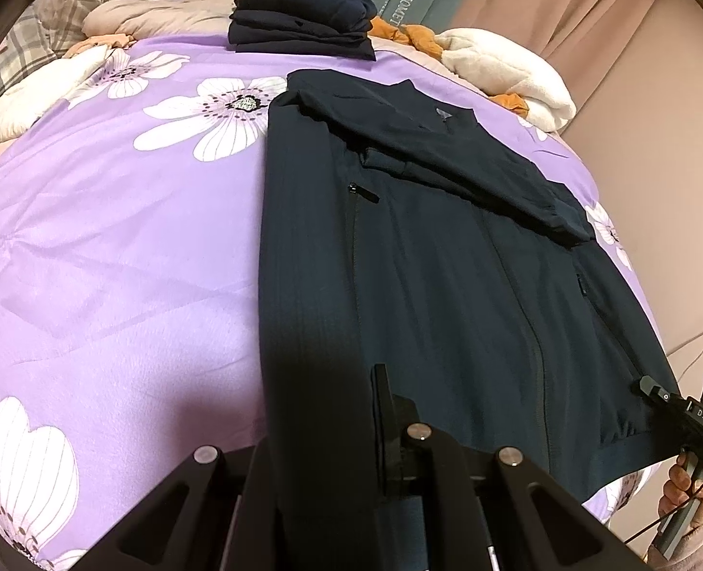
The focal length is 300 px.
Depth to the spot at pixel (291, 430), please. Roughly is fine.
Approximately 0.07 m.
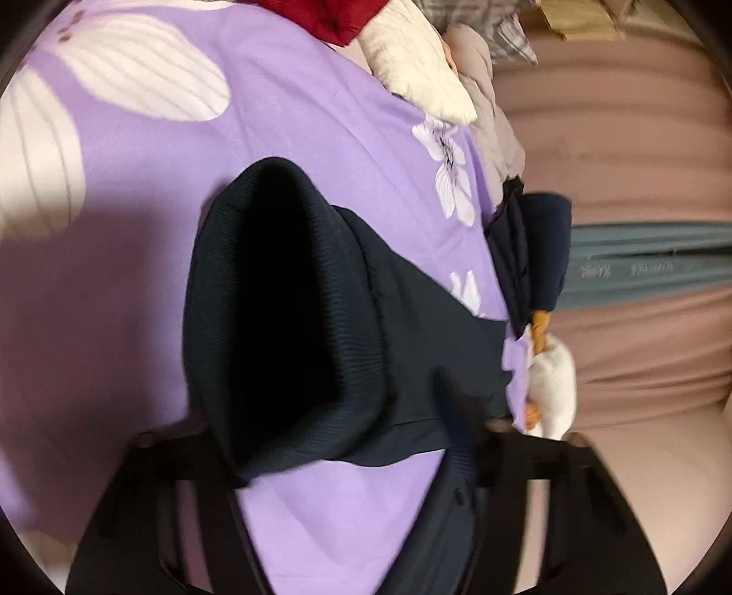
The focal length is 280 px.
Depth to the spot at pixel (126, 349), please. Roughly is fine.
Approximately 0.06 m.
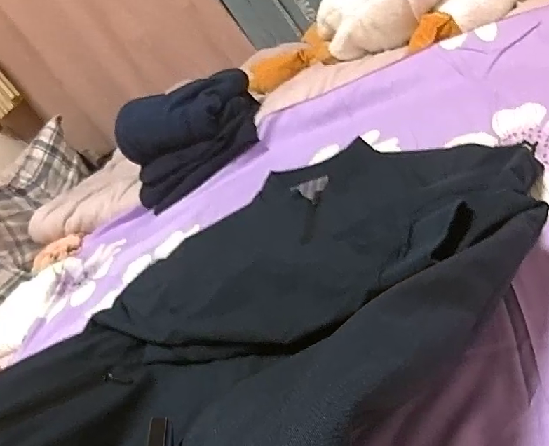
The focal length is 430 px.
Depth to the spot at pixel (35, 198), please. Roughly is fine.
Approximately 1.29 m.
